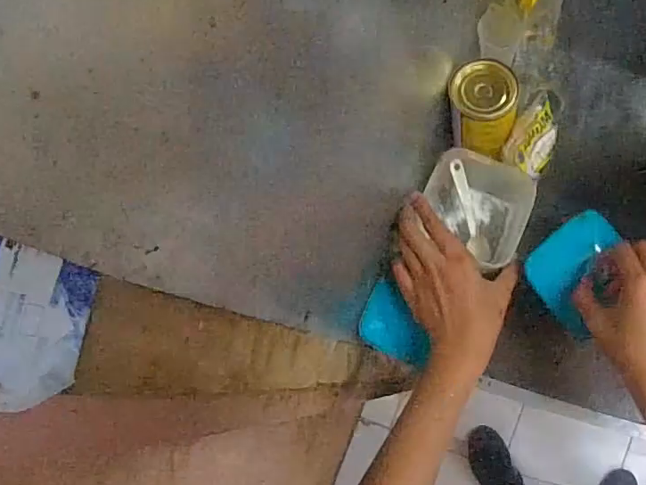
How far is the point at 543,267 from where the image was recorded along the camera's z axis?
1.631 ft

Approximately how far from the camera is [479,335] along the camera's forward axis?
1.540 feet

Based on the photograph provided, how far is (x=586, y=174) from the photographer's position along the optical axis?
0.603 metres

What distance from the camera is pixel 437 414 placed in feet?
1.401
